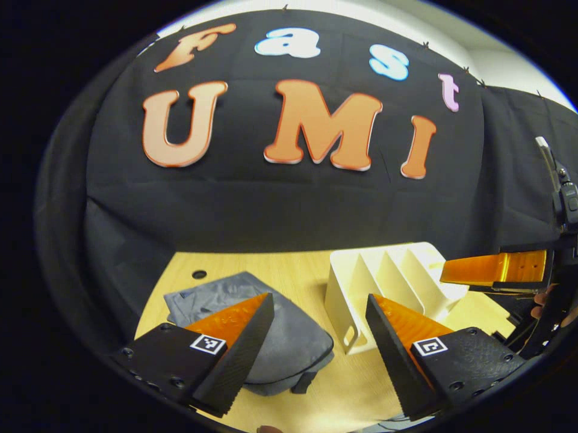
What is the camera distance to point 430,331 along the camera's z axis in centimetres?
6.5

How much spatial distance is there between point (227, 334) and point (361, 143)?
2.198ft

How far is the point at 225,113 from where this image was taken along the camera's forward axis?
47.3cm

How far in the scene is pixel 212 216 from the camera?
2.121ft

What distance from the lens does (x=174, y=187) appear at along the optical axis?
1.853 feet

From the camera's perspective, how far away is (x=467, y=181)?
0.73 metres

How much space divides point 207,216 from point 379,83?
80.3cm

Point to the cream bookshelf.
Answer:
(383, 282)

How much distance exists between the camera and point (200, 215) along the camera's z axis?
63.6 centimetres

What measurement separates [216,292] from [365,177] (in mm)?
658

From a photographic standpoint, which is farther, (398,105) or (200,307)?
(398,105)

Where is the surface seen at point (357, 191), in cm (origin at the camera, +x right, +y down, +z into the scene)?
(25.4, -10.8, 67.8)

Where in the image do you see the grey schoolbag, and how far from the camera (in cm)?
(290, 340), 31.3 cm

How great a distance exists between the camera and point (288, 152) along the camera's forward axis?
56.7 cm

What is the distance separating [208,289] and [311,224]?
446mm

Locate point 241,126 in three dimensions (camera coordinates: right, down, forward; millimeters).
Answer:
(-152, -300, 505)

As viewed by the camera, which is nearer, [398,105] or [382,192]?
[398,105]

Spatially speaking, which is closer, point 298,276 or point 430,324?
point 430,324

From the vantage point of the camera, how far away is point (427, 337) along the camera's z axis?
0.06m
